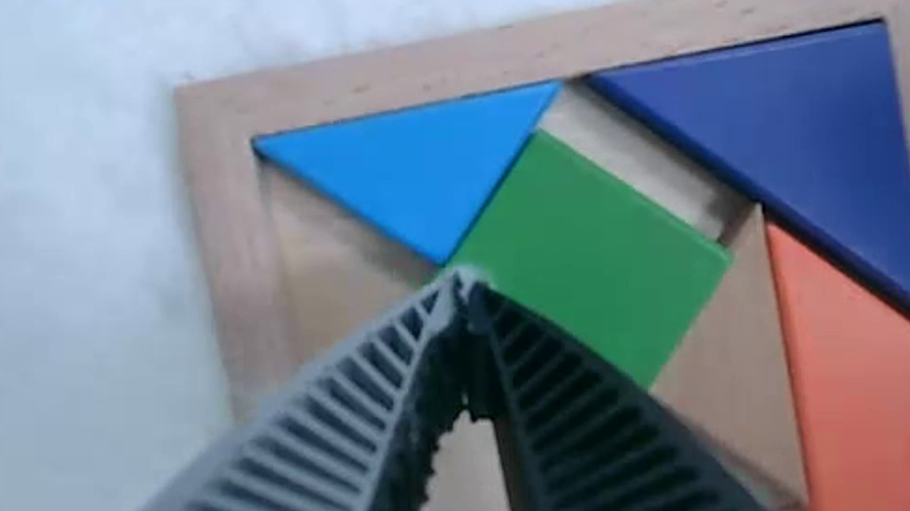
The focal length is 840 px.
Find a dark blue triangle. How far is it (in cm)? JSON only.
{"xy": [785, 128], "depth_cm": 13.4}
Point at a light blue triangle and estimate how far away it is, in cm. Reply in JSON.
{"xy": [410, 165], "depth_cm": 12.9}
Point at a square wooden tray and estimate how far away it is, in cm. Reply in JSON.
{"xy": [216, 249], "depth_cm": 13.0}
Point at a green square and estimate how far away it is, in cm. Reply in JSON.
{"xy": [598, 253], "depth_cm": 12.9}
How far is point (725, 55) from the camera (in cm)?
13.4
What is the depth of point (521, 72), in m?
0.132
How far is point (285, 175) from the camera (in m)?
0.134
